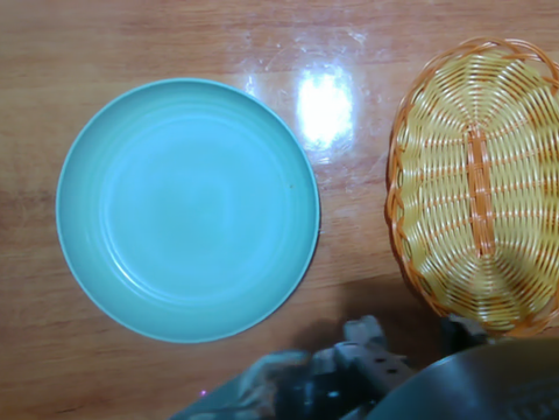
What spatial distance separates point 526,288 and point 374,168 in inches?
5.88

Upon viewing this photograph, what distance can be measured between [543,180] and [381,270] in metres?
0.142

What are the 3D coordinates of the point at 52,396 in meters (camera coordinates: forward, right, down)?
(0.447, -0.184, 0.152)

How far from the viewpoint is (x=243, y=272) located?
425mm

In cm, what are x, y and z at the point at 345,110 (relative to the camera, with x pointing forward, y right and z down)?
(41.8, 5.2, -7.9)

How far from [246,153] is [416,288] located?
16.8 cm

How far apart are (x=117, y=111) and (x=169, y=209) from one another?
0.084 m

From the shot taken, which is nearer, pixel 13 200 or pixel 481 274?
pixel 481 274

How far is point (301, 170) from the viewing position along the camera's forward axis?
0.405 m

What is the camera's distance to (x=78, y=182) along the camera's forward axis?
42.1 centimetres

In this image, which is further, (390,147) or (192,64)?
(192,64)

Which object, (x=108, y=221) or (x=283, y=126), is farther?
(x=108, y=221)

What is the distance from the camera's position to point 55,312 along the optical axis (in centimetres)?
44.5

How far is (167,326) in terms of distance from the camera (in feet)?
1.365

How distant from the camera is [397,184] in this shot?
1.292ft

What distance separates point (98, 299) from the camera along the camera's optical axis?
1.354 feet

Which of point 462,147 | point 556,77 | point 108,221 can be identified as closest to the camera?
point 556,77

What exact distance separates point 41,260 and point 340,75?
28.4 cm

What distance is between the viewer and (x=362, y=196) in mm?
419

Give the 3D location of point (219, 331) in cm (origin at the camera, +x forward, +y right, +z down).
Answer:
(40.9, -4.6, 9.3)

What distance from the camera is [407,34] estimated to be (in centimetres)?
41.1

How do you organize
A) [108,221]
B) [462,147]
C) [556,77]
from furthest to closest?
[108,221]
[462,147]
[556,77]

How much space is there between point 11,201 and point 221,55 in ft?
0.679
